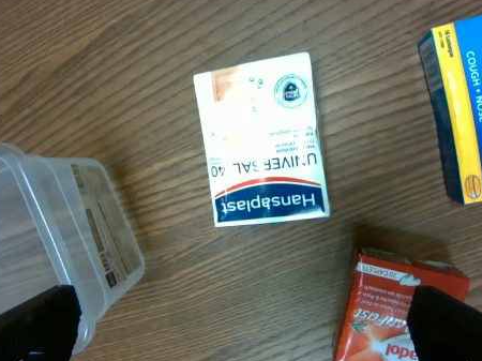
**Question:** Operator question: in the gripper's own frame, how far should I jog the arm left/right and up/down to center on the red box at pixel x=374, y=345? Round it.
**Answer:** right 9 cm and down 13 cm

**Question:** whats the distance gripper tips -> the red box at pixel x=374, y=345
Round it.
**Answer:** approx 19 cm

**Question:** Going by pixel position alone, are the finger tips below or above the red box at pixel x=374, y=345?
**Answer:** above

